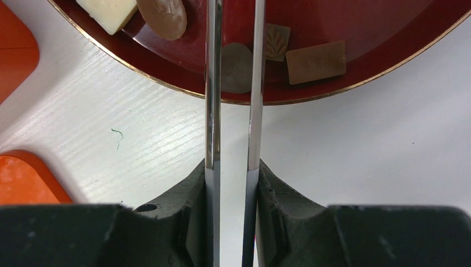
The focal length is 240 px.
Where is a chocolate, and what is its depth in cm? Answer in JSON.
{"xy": [162, 12], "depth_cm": 13.9}
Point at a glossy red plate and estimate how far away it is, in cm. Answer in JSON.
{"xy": [388, 30], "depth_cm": 15.6}
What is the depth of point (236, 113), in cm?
18.2
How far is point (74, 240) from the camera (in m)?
0.031
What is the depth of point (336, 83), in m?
0.152
